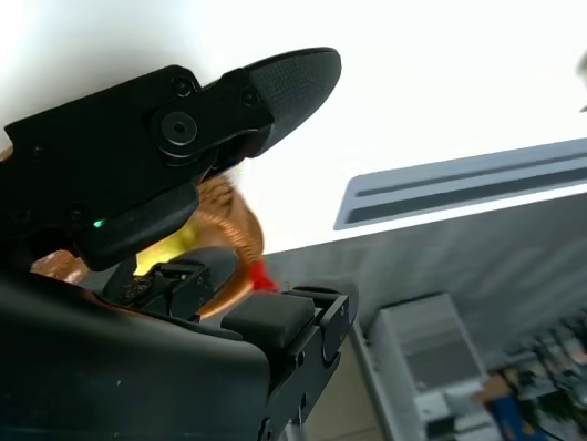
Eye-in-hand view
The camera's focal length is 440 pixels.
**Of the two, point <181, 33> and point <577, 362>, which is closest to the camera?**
point <181, 33>

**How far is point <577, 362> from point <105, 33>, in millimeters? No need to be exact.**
4105

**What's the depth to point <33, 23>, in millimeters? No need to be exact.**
213

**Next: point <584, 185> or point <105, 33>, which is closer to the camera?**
point <105, 33>

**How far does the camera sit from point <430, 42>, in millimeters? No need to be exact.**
306

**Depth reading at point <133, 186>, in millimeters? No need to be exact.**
77

